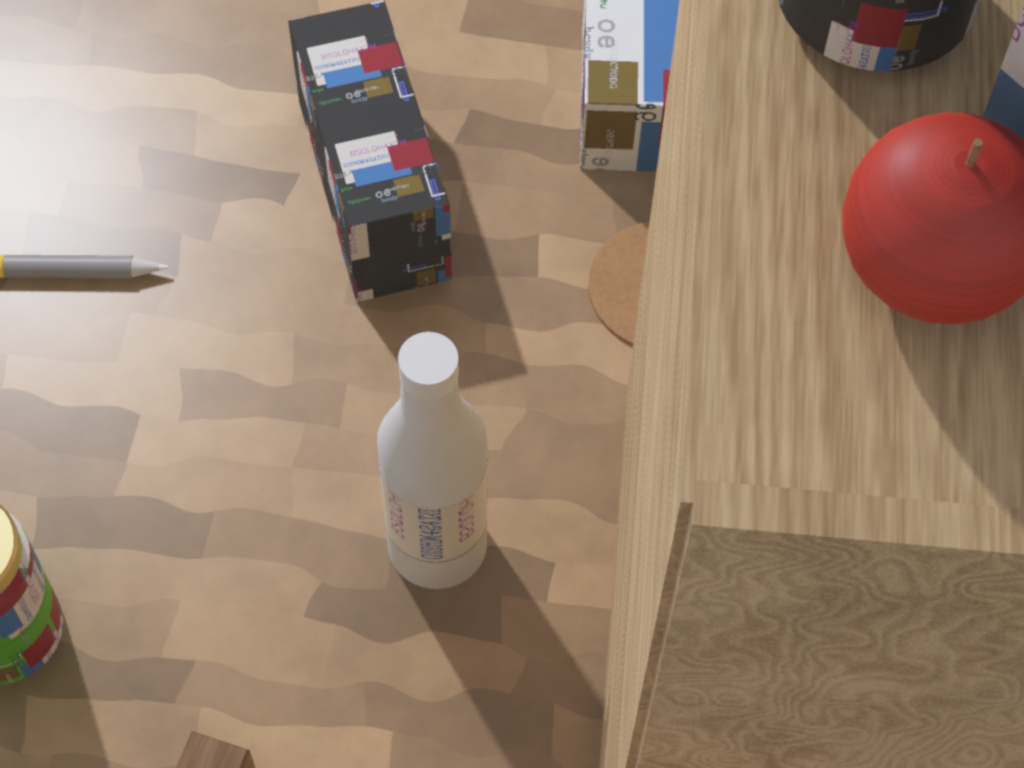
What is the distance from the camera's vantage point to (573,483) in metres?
1.24

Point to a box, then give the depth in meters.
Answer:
(372, 151), 1.243 meters

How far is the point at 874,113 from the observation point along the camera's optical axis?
2.074ft

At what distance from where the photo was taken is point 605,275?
130.3cm

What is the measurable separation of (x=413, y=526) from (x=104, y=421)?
0.24 meters

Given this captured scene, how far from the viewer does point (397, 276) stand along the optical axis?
1281mm

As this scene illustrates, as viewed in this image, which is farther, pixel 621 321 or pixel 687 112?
pixel 621 321

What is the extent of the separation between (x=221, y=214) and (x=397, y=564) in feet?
0.93

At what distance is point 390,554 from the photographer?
1203 mm

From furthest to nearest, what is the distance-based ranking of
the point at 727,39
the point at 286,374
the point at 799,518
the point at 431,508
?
1. the point at 286,374
2. the point at 431,508
3. the point at 727,39
4. the point at 799,518

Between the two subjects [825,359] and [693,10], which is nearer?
[825,359]

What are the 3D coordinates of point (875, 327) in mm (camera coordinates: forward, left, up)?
(595, -108, 17)

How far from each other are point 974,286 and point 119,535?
2.501ft

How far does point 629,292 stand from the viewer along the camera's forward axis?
4.255 feet

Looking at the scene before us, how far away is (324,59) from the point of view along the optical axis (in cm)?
127.6

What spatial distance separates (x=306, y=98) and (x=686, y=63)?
542 mm

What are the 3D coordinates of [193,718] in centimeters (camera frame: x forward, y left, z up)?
(116.3, 18.4, -19.3)

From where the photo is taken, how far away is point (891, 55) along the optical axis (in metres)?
0.62
